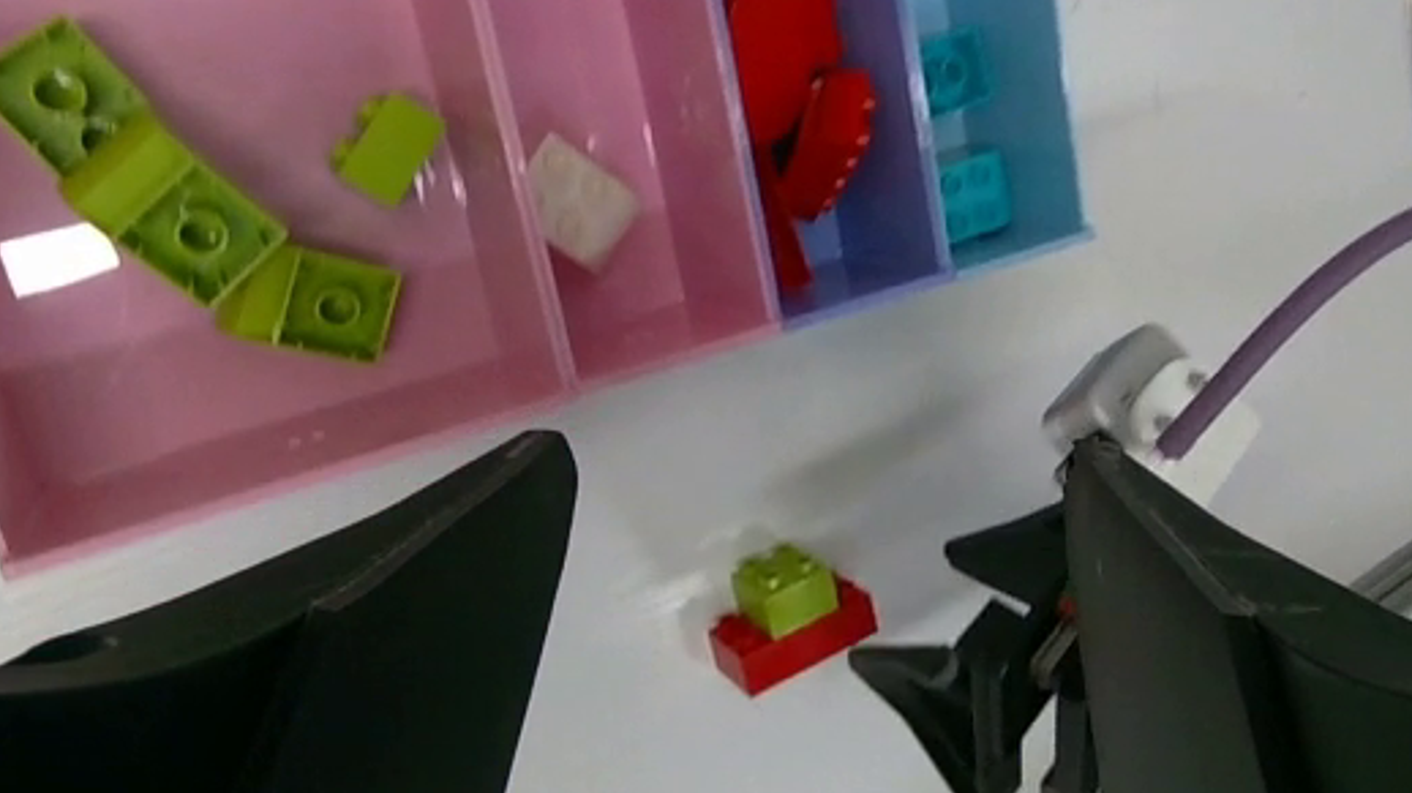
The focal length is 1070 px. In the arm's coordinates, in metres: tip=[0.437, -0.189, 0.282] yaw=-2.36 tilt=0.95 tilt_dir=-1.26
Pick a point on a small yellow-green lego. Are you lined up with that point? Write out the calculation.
Small yellow-green lego: at (396, 137)
Going straight down, the gripper lands at: (423, 336)
Error right in the picture ≈ -0.014 m
Error up in the picture ≈ 0.065 m
Picture right, in the arm's axes = (cos(yaw), sin(yaw)) = (cos(-2.36), sin(-2.36)) = (-0.710, -0.704)
Picture up, in the arm's axes = (-sin(yaw), cos(yaw)) = (0.704, -0.710)
Move = error right × picture right + error up × picture up = -0.014 × (-0.710, -0.704) + 0.065 × (0.704, -0.710) = (0.056, -0.036) m
Goal = tip + move = (0.437, -0.189) + (0.056, -0.036) = (0.493, -0.225) m
Length of the move = √(0.056² + (-0.036)²) = 0.067 m
Lined up (within 0.02 m)? 0.067 ≥ 0.02, so no
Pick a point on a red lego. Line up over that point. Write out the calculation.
Red lego: at (753, 658)
Going straight down, the gripper lands at: (423, 336)
Error right in the picture ≈ 0.117 m
Error up in the picture ≈ -0.130 m
Picture right, in the arm's axes = (cos(yaw), sin(yaw)) = (cos(-2.36), sin(-2.36)) = (-0.710, -0.704)
Picture up, in the arm's axes = (-sin(yaw), cos(yaw)) = (0.704, -0.710)
Move = error right × picture right + error up × picture up = 0.117 × (-0.710, -0.704) + (-0.130) × (0.704, -0.710) = (-0.175, 0.010) m
Goal = tip + move = (0.437, -0.189) + (-0.175, 0.010) = (0.262, -0.179) m
Length of the move = √((-0.175)² + 0.010²) = 0.175 m
Lined up before moving (within 0.02 m)? 0.175 ≥ 0.02, so no
